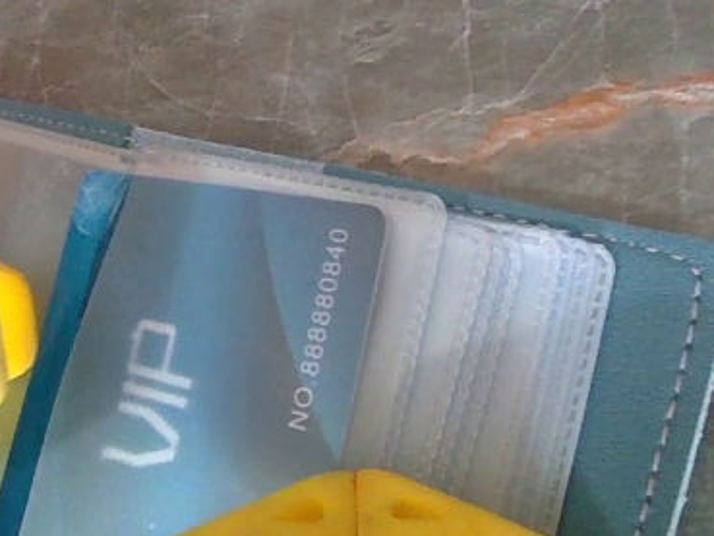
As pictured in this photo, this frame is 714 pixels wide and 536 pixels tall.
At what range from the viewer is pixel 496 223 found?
97mm

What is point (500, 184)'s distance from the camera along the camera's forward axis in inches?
4.14

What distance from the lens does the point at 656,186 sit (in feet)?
0.31

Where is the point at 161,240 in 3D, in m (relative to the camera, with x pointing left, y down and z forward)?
(0.029, -0.004, 0.113)

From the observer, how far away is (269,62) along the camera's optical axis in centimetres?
12.9

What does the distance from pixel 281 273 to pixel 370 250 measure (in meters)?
0.01

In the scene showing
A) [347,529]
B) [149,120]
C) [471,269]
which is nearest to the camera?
[347,529]

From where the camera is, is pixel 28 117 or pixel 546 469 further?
pixel 28 117

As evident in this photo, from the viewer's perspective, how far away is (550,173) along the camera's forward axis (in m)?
0.10

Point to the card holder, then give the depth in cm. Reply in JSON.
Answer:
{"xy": [662, 349], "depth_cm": 9.0}

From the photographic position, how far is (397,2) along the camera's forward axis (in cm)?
11.9

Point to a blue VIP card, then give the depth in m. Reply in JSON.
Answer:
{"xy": [200, 370], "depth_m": 0.107}

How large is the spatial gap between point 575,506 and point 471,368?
0.78 inches

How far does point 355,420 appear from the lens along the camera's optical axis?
0.323ft

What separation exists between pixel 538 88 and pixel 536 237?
23 mm

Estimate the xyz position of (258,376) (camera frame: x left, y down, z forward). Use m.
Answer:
(0.013, 0.015, 0.103)

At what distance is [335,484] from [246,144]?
2.51 inches

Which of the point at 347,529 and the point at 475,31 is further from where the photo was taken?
the point at 475,31

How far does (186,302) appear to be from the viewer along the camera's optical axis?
0.11m
